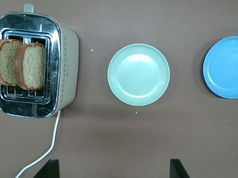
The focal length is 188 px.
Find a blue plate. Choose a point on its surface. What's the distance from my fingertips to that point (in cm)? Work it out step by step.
Where the fingertips would meet: pixel (115, 162), depth ≈ 16.4 cm
Blue plate: pixel (234, 66), depth ≈ 61.2 cm
Ahead = object depth − fingertip depth = 61.2 − 16.4 = 44.8 cm
Right of the fingertips ≈ 36.1 cm
Down from the fingertips ≈ -14.4 cm
Straight-line distance = √(ahead² + right² + down²) = √(44.8² + 36.1² + (-14.4)²) = 59.3 cm
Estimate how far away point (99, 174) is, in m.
0.679
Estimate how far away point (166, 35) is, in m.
0.609
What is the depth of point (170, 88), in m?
0.633
